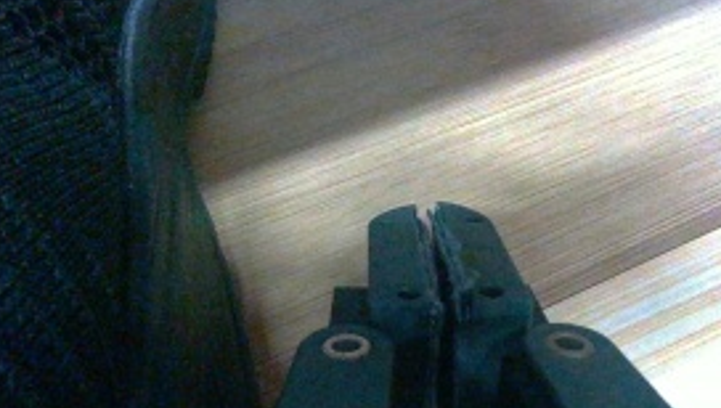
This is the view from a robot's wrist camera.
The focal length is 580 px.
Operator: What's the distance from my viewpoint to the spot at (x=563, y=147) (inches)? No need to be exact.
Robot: around 5 in
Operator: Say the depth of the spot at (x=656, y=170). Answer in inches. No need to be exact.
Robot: around 5 in
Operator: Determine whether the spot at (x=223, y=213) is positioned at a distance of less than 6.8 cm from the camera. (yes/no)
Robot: no
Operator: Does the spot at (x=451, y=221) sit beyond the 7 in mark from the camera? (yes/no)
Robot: no
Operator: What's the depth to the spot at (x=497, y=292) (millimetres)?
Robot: around 76 mm
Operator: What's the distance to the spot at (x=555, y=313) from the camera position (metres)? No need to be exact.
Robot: around 0.11 m
